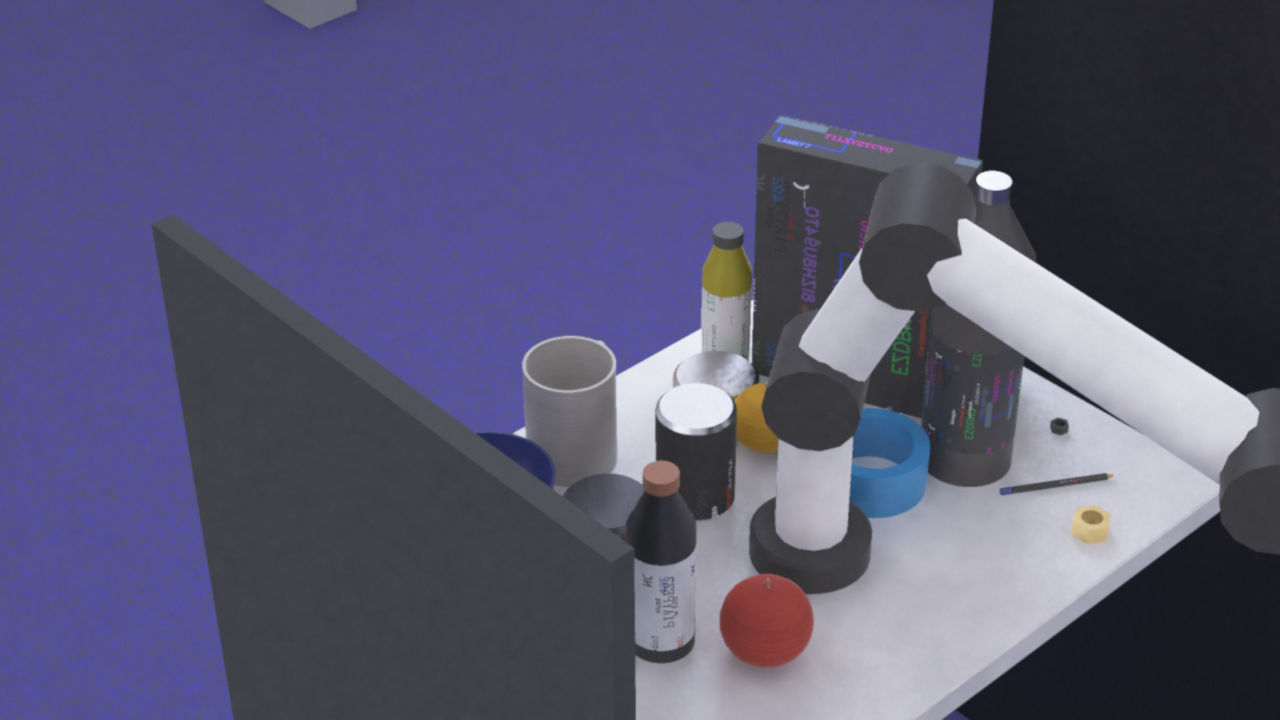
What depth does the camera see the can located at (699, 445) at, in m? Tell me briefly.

It's 1.98 m away.

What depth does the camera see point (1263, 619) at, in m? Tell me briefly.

It's 2.48 m away.

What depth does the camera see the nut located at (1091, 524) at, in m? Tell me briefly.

It's 2.03 m away.

